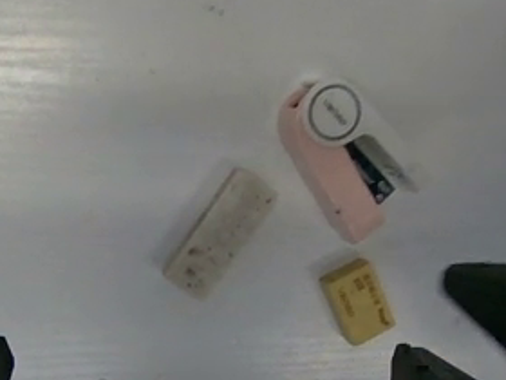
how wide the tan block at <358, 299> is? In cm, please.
2.4 cm
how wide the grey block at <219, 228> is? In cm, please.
2.2 cm
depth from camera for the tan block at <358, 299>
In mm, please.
309 mm
